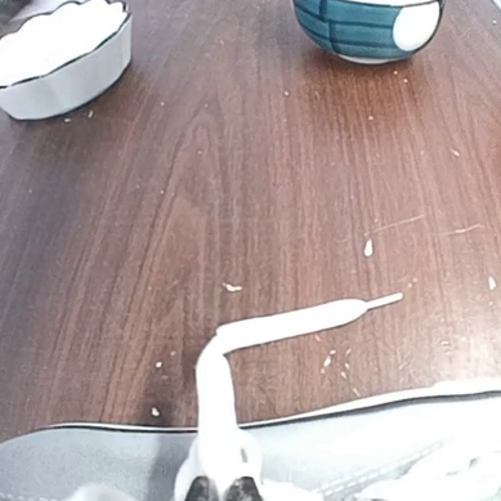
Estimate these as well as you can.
Carrying the scalloped white bowl at column 53, row 53 to the blue-striped bowl at column 368, row 1 means a horizontal move to the right in the frame.
the depth move for the scalloped white bowl at column 53, row 53 to reach the blue-striped bowl at column 368, row 1, relative to the camera, is closer
